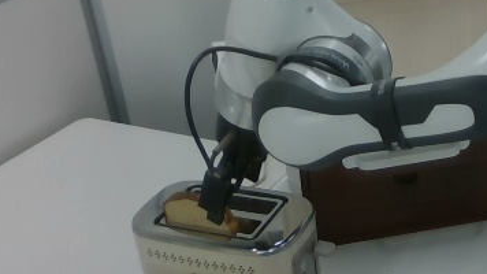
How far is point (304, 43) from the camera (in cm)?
84.5
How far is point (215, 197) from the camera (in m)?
0.98
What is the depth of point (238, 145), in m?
0.96
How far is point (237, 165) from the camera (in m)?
0.98
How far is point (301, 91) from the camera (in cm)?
76.6
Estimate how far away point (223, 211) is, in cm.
103.1
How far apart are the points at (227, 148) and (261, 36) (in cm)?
17.9
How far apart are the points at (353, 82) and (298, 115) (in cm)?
7.3
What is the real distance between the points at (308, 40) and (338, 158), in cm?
13.4
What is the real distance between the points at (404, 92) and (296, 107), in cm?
10.3
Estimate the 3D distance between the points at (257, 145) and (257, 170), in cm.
13.8
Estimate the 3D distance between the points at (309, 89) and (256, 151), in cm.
21.4
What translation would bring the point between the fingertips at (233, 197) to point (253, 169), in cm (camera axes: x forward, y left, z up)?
1.3, -2.6, 3.8
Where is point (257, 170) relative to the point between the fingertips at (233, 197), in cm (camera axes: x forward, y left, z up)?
1.1, -3.1, 3.6
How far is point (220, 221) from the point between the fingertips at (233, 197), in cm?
5.1
